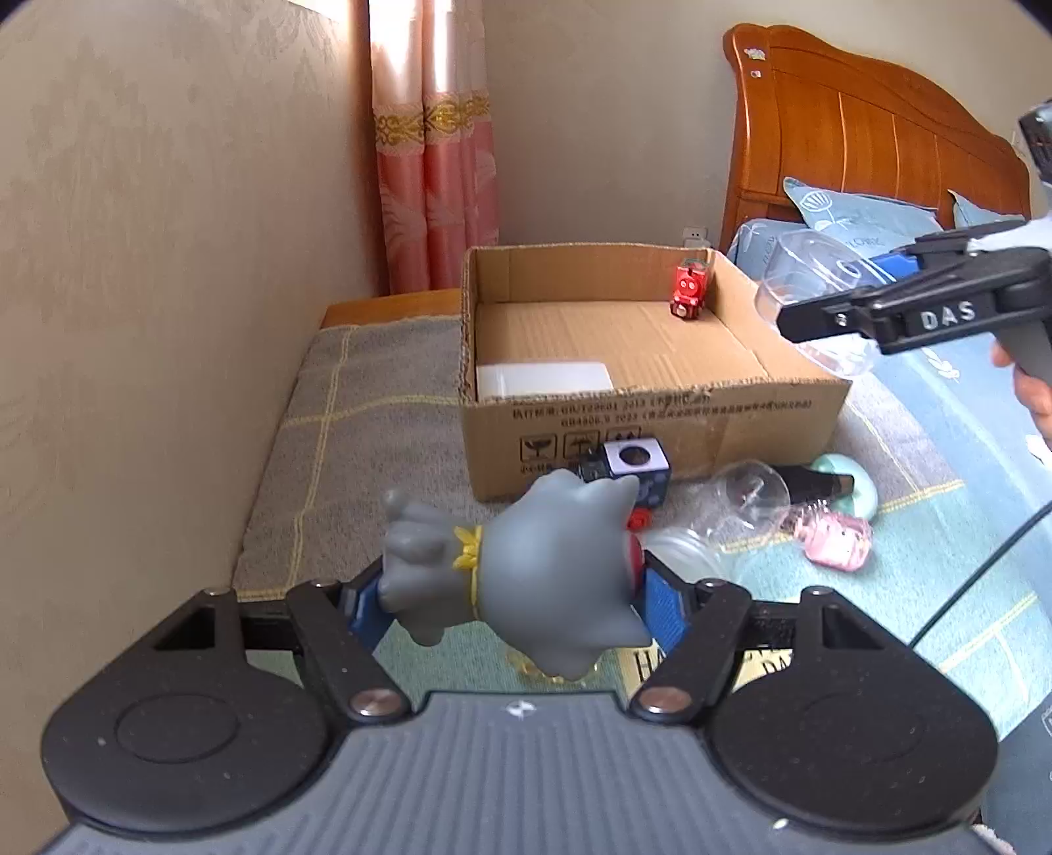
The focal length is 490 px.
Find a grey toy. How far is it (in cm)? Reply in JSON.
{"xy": [553, 574], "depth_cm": 11.7}
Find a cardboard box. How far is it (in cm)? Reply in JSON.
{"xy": [717, 384], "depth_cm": 25.9}
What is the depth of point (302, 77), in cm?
36.3
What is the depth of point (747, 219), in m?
1.202
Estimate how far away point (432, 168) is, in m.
0.634
